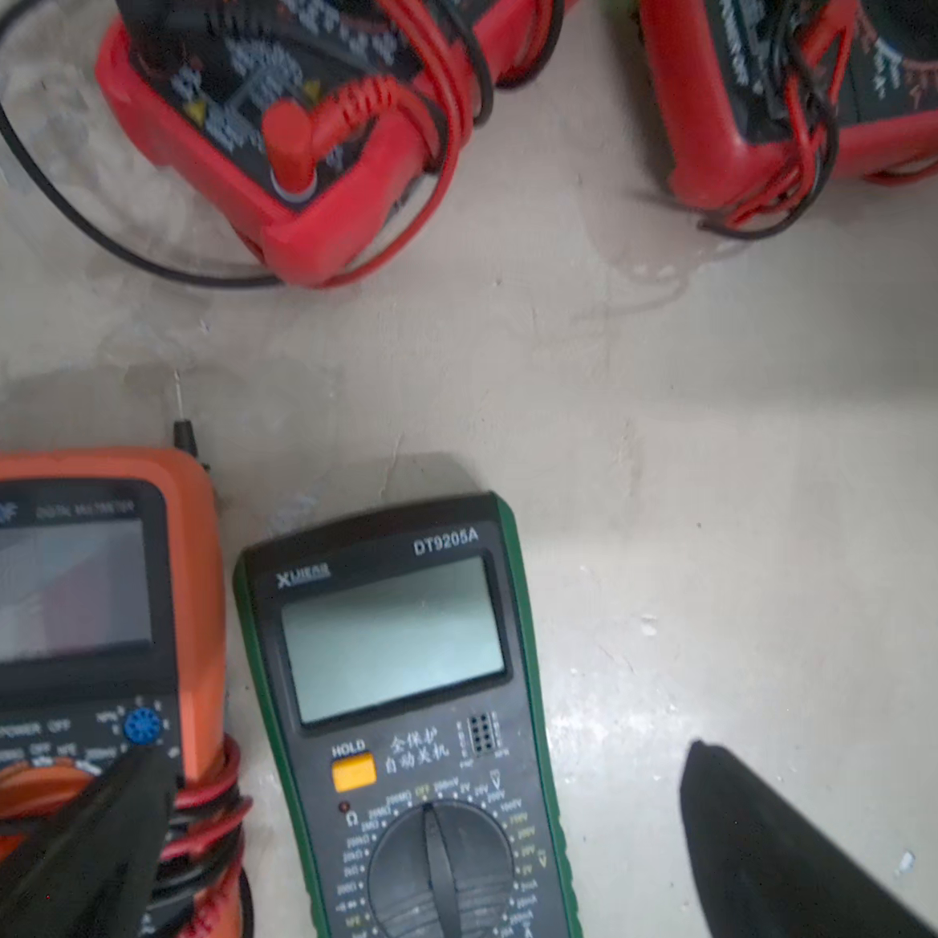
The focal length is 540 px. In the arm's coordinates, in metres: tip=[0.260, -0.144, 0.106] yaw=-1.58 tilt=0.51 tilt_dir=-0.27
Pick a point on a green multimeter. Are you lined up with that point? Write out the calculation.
Green multimeter: at (392, 635)
Spot straight below the gripper: (399, 657)
Error right in the image: about -0.001 m
Error up in the image: about 0.006 m
Image right, in the arm's axes = (cos(yaw), sin(yaw)) = (cos(-1.58), sin(-1.58)) = (-0.009, -1.000)
Image up, in the arm's axes = (-sin(yaw), cos(yaw)) = (1.000, -0.009)
Move = error right * image right + error up * image up = -0.001 * (-0.009, -1.000) + 0.006 * (1.000, -0.009) = (0.006, 0.001) m
Goal = tip + move = (0.260, -0.144) + (0.006, 0.001) = (0.266, -0.143) m
Length of the move = sqrt(0.006^2 + 0.001^2) = 0.006 m
Lined up (within 0.02 m)? 0.006 < 0.02, so yes
